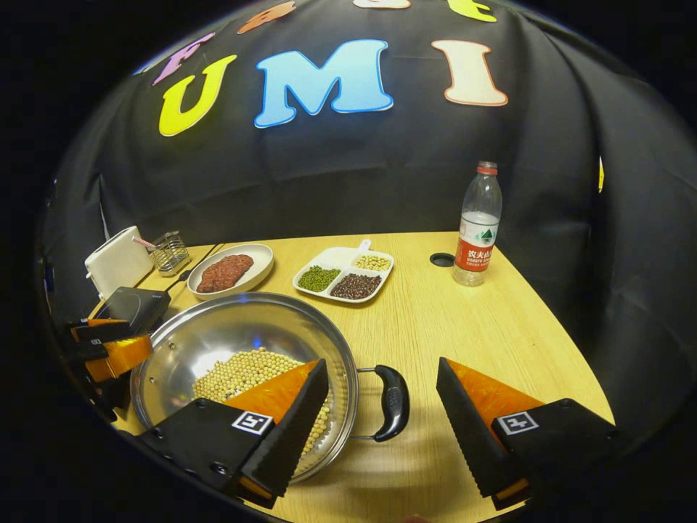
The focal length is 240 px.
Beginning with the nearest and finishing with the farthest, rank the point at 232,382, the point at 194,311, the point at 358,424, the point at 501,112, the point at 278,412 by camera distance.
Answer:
the point at 278,412 → the point at 358,424 → the point at 232,382 → the point at 194,311 → the point at 501,112

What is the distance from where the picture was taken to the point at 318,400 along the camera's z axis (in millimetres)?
114

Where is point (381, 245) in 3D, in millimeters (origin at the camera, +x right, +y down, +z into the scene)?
(79, -45, 557)

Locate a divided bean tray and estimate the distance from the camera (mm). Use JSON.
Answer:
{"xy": [342, 274], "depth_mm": 424}

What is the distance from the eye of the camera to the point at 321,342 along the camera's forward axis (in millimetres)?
231

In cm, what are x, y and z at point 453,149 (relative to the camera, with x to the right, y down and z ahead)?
(25.1, -32.4, 48.4)

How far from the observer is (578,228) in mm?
460

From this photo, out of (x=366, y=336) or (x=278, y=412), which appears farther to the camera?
(x=366, y=336)

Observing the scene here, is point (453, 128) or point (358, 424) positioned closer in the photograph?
point (358, 424)

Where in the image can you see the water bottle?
(478,226)

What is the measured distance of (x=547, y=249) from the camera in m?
0.533

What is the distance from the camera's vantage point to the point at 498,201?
0.287 metres

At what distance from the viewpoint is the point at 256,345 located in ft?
0.908

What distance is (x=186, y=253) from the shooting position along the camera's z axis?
568mm

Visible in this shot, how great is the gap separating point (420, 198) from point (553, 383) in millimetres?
542

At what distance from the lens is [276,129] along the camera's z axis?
50.9 cm

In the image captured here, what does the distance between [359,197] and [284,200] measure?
0.685ft

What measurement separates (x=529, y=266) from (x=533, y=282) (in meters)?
0.076

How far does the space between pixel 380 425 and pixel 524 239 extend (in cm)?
67.2
